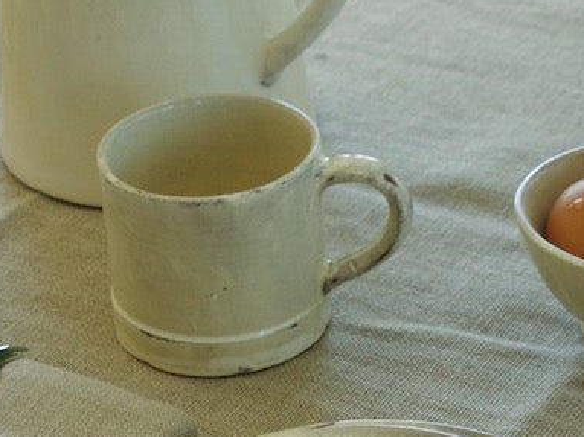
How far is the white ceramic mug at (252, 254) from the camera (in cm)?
80.1
